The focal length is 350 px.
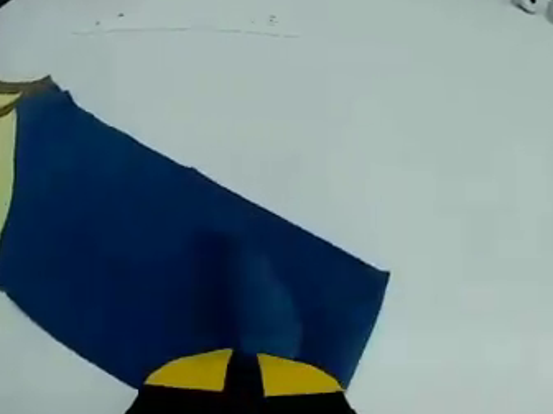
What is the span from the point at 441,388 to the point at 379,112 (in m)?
0.193

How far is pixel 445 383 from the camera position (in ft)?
0.455

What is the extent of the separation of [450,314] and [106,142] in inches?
9.70

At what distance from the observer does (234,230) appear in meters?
0.186

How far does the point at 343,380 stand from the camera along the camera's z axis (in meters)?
0.140

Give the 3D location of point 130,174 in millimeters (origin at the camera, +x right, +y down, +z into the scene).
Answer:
(-93, -20, 208)

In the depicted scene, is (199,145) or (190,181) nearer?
(190,181)

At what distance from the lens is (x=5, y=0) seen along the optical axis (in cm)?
131.8

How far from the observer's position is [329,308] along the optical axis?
0.162 metres

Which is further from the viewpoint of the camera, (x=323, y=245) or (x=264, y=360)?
(x=323, y=245)

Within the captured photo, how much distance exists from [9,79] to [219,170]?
12.68 inches

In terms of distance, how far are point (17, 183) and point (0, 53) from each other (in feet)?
1.110

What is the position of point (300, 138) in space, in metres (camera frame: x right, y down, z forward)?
(0.017, -0.046, 0.230)

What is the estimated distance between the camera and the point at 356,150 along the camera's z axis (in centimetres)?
22.5

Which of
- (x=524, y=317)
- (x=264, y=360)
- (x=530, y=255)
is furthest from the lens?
(x=530, y=255)

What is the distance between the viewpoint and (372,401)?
13.6 centimetres

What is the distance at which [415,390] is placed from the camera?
13.8 centimetres

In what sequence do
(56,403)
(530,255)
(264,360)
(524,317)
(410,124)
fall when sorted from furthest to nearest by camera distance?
(410,124) > (530,255) > (524,317) > (56,403) > (264,360)

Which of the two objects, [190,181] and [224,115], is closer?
[190,181]

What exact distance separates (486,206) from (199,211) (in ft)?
0.597

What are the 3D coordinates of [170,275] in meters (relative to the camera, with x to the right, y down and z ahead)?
(-0.054, 0.035, 0.170)

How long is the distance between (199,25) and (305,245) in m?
0.286

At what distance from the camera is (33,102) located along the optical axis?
0.255 meters
